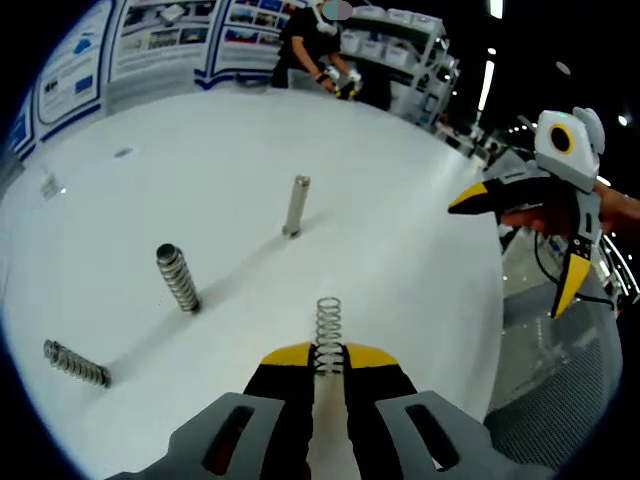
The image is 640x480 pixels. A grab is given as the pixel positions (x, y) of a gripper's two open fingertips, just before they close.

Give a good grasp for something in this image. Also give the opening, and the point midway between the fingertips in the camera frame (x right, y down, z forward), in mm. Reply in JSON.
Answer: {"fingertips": [[143, 291], [224, 276]], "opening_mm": 55, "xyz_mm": [-83, 23, 103]}

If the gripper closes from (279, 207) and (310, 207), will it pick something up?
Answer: Yes

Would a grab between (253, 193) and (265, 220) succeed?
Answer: No

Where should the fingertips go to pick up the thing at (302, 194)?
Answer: [[278, 208], [311, 209]]

